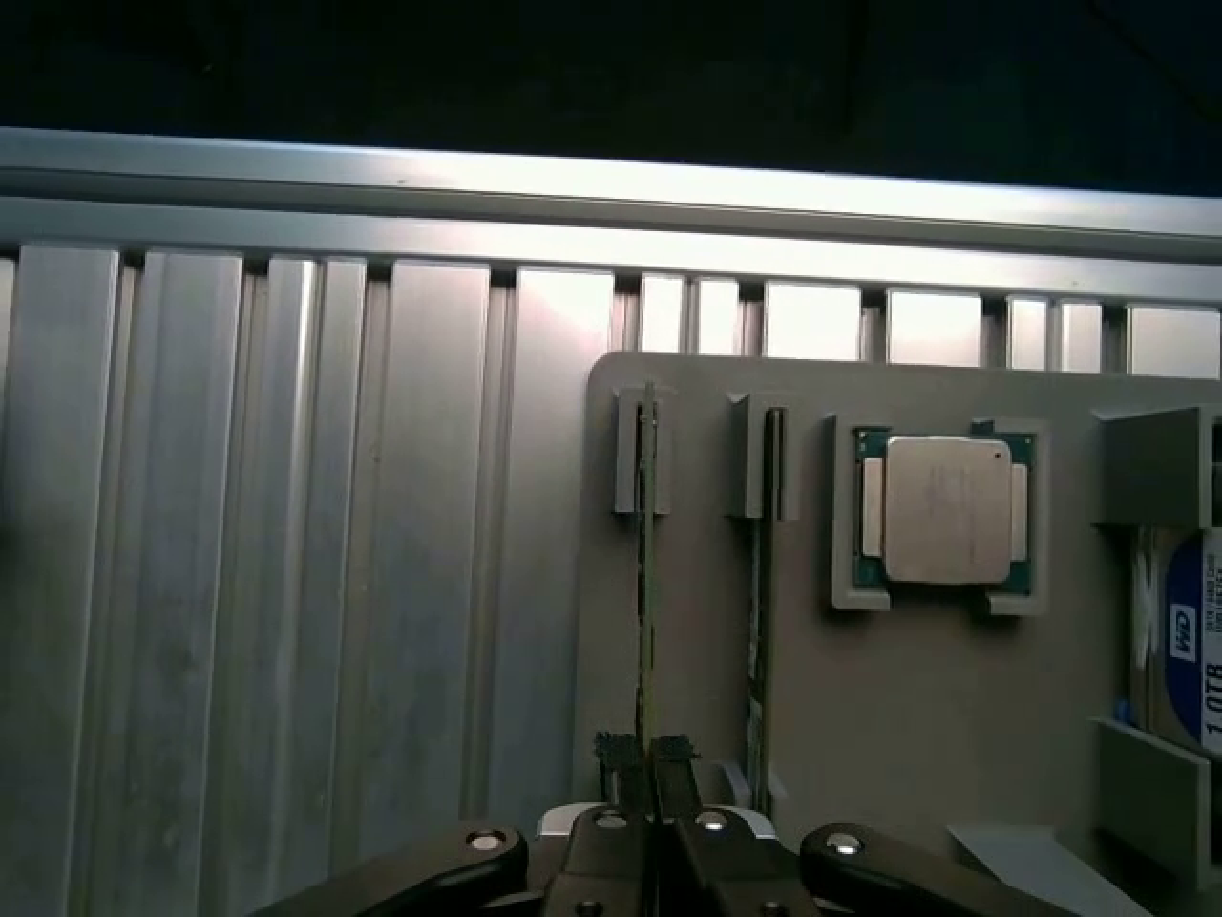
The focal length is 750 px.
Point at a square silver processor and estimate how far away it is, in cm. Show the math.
Location: (948, 533)
Endpoints: (948, 438), (948, 585)
Apparent size = 585 - 438 = 147 px
Actual size: about 4.3 cm
Depth = focal length * actual size / apparent size = 750 * 4.3 / 147 = 21.9 cm
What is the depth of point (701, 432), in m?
0.233
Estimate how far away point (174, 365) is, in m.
0.237
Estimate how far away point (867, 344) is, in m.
0.245
